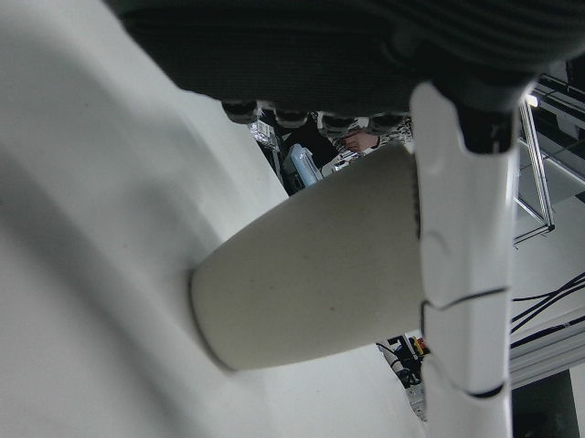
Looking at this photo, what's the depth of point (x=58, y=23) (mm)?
181
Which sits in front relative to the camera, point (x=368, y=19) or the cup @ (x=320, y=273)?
point (x=368, y=19)
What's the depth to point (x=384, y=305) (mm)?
136
